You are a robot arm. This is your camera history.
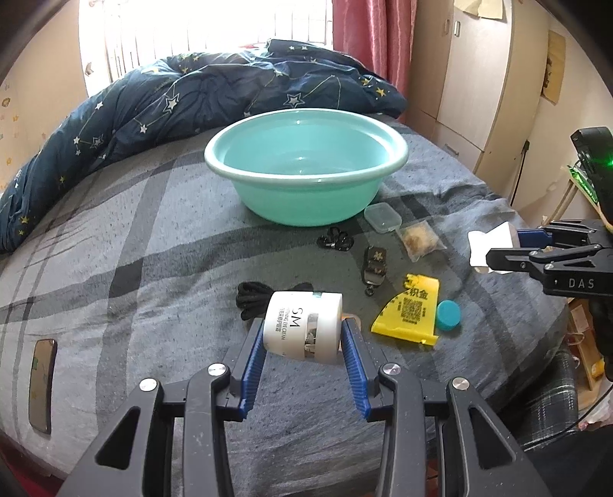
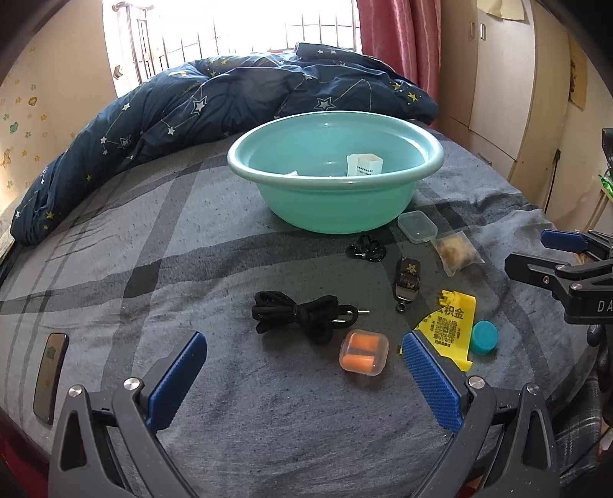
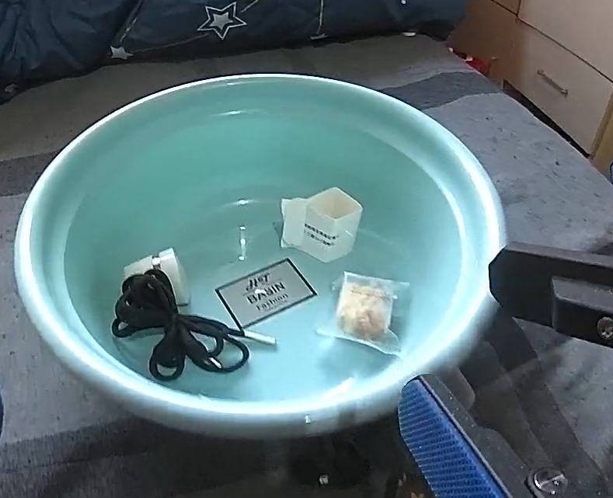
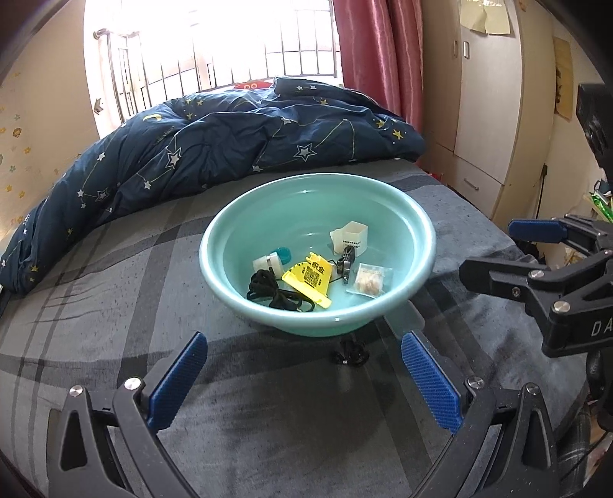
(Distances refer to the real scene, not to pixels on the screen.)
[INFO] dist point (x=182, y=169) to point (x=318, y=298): 19 inches
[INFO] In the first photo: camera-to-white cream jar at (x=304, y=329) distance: 4 inches
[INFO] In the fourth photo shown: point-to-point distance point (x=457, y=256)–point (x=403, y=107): 39 inches
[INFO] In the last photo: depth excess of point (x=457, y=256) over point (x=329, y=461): 6 inches
